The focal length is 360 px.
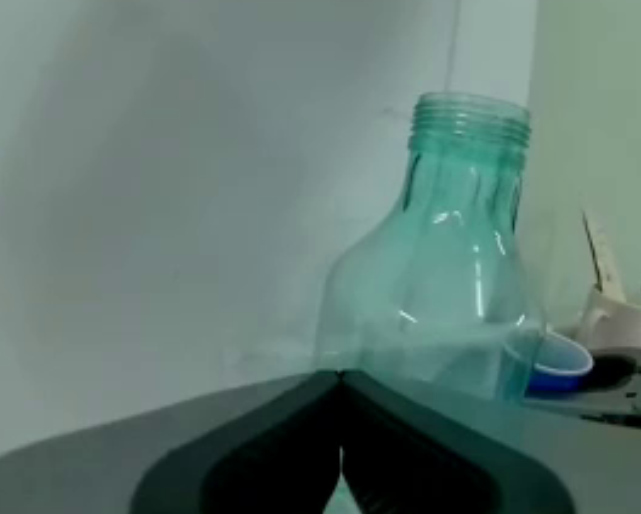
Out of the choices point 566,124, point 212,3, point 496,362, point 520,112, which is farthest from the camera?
point 566,124

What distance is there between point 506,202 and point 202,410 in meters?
0.164

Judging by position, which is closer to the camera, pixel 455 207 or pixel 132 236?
pixel 455 207

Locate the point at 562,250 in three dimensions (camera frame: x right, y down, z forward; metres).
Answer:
(0.385, 0.001, 0.523)

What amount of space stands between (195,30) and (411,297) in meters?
0.232

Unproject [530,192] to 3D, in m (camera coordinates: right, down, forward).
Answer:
(0.315, -0.089, 0.496)

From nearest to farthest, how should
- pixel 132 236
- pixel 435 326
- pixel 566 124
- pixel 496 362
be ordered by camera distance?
pixel 435 326, pixel 496 362, pixel 132 236, pixel 566 124

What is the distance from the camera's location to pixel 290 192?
27.7 cm

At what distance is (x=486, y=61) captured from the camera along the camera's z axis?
0.279 m

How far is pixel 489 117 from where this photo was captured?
0.158m

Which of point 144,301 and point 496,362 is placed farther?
point 144,301

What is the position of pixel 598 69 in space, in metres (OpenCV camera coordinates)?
(0.471, -0.301, 0.469)

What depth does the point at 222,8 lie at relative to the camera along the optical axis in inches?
8.82

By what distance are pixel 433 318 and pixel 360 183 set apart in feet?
0.503

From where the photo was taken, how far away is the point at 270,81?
249 millimetres

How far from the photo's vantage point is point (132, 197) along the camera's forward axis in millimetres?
253

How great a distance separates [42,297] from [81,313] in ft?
0.114

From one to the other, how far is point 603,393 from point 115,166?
14.88 inches

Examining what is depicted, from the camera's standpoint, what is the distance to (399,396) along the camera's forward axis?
9.8 centimetres

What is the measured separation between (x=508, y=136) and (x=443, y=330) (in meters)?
0.100

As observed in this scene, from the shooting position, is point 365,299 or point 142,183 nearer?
point 365,299

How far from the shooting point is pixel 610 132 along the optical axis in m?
0.506

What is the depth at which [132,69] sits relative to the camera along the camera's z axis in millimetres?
225
